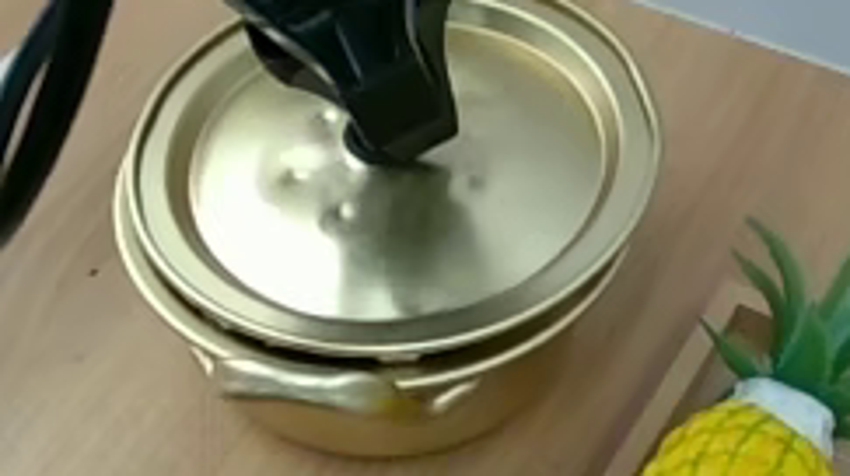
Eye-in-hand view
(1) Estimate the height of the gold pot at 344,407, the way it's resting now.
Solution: Its top is 9.3 cm up.
